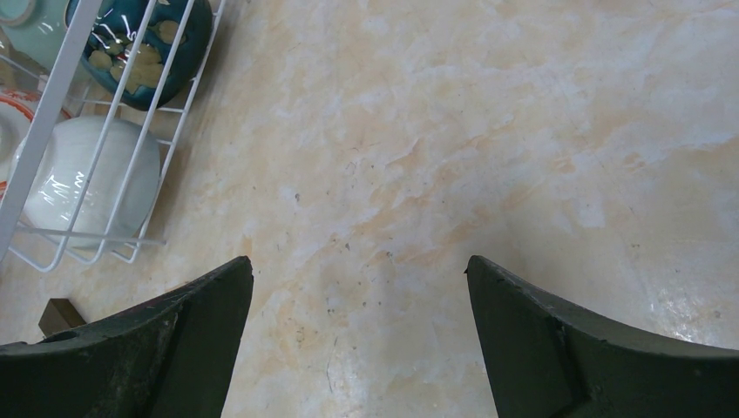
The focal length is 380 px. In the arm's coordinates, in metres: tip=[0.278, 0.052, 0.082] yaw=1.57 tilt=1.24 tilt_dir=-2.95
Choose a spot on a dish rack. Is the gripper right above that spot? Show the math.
Dish rack: at (57, 95)
Going straight down, the gripper lands at: (424, 284)
Offset right in the picture ≈ -0.183 m
Offset up in the picture ≈ 0.111 m
Picture right, in the arm's axes = (cos(yaw), sin(yaw)) = (cos(1.57), sin(1.57)) = (0.001, 1.000)
Picture up, in the arm's axes = (-sin(yaw), cos(yaw)) = (-1.000, 0.001)
Move = offset right × picture right + offset up × picture up = -0.183 × (0.001, 1.000) + 0.111 × (-1.000, 0.001) = (-0.111, -0.183) m
New position = tip + move = (0.278, 0.052) + (-0.111, -0.183) = (0.167, -0.131) m
Distance to move = √((-0.111)² + (-0.183)²) = 0.214 m
Lined up (within 0.02 m)? 0.214 ≥ 0.02, so no
